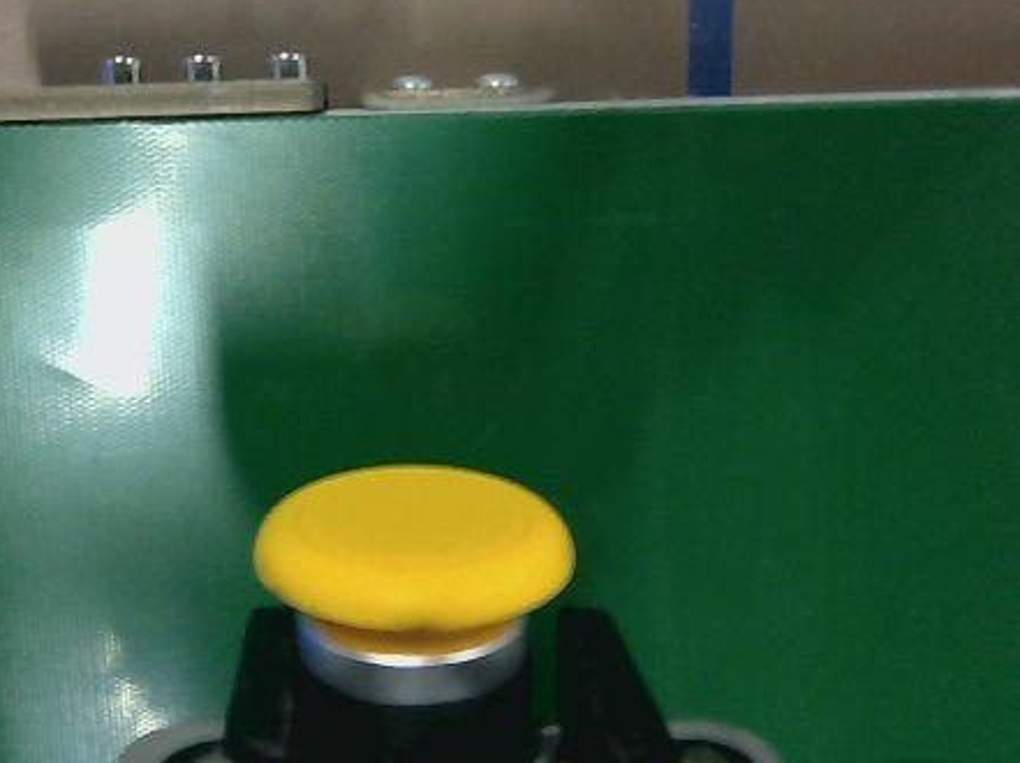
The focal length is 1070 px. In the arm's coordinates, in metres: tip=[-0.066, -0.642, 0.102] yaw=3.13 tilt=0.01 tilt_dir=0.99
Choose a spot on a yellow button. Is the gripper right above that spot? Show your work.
Yellow button: pixel (405, 549)
Spot straight below the gripper: (445, 670)
Offset right in the image ≈ -0.006 m
Offset up in the image ≈ 0.029 m
Image right, in the arm's axes = (cos(yaw), sin(yaw)) = (cos(3.13), sin(3.13)) = (-1.000, 0.012)
Image up, in the arm's axes = (-sin(yaw), cos(yaw)) = (-0.012, -1.000)
Move = offset right × image right + offset up × image up = -0.006 × (-1.000, 0.012) + 0.029 × (-0.012, -1.000) = (0.006, -0.029) m
Goal = tip + move = (-0.066, -0.642) + (0.006, -0.029) = (-0.060, -0.671) m
Length of the move = √(0.006² + (-0.029)²) = 0.030 m
Lined up (within 0.02 m)? 0.030 ≥ 0.02, so no
